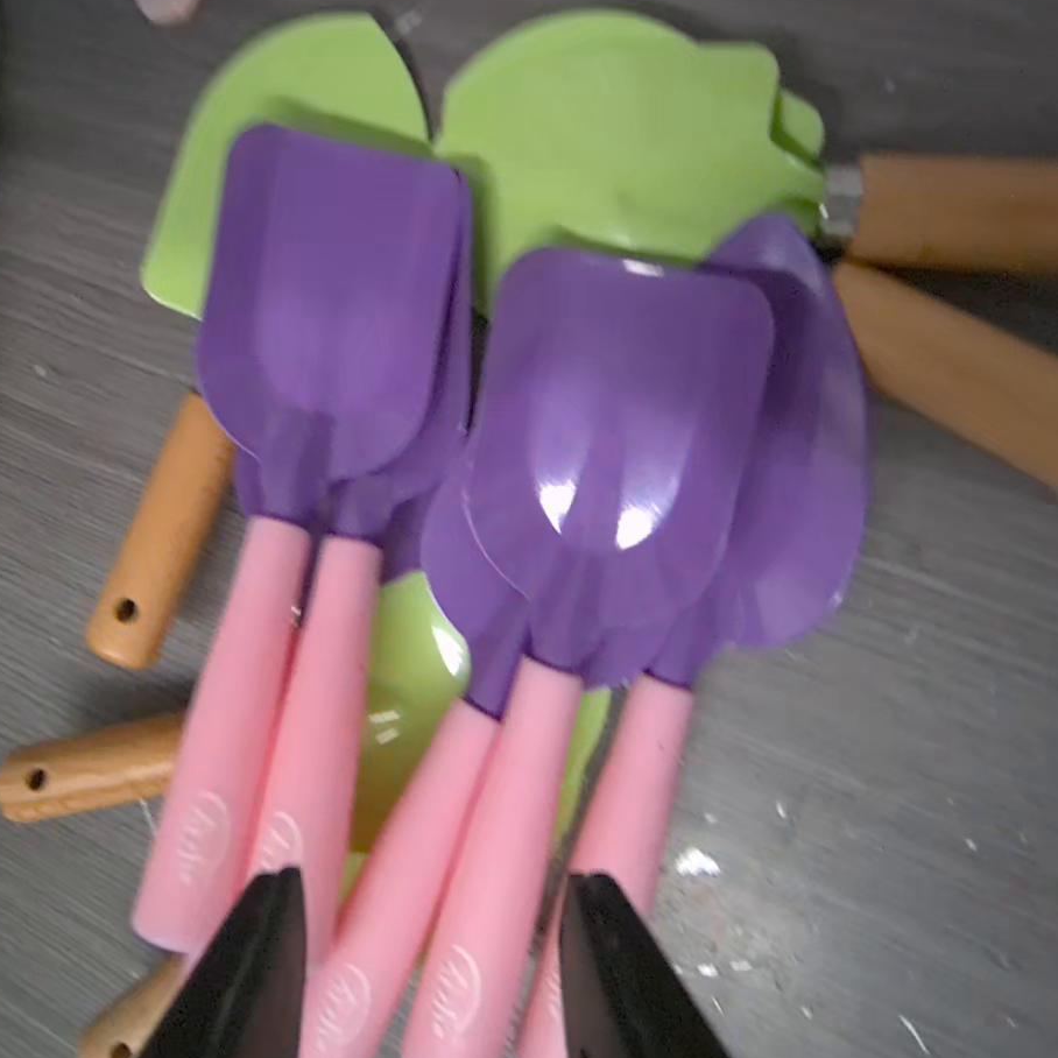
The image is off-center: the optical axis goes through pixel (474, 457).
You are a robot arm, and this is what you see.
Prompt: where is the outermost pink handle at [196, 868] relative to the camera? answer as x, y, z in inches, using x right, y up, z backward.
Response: -2.4, -3.7, -7.6

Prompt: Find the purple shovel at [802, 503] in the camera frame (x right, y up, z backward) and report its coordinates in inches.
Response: 3.3, -0.4, -7.3

